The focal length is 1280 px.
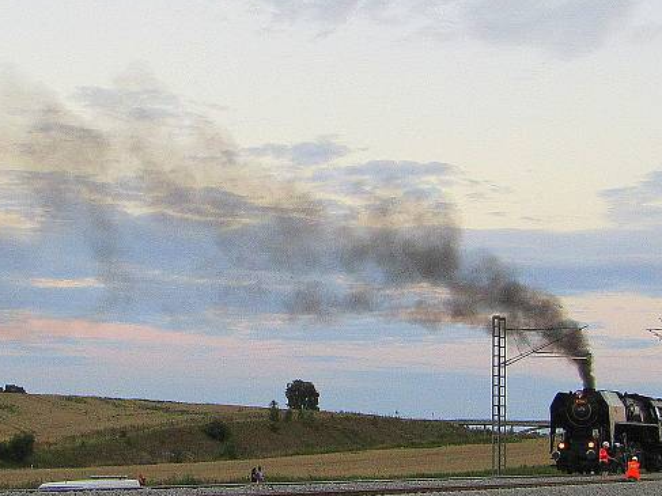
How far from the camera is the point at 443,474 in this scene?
5502 cm

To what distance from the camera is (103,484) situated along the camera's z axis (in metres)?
37.4

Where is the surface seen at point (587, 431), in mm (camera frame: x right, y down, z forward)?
(10987, 7875, 55279)

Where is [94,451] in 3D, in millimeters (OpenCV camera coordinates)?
(-14214, 12268, 75738)

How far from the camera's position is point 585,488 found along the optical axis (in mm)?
39042

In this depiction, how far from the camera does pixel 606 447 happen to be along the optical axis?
5452 centimetres

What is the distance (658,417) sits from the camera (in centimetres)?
6295

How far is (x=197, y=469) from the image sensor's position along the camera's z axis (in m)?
61.4

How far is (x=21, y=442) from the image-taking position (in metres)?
71.6

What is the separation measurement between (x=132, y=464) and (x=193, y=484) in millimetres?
29412

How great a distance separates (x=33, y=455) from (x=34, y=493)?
133 feet

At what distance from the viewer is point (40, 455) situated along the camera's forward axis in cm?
7183

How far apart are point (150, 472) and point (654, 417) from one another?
24.3m

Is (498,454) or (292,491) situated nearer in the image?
(292,491)

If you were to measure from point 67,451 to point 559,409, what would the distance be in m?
31.6

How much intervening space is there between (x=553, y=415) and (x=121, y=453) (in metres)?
29.5

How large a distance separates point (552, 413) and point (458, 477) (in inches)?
374

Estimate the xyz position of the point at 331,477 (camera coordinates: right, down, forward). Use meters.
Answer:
(0.00, 9.05, 50.12)

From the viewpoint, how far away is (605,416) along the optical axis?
5522cm
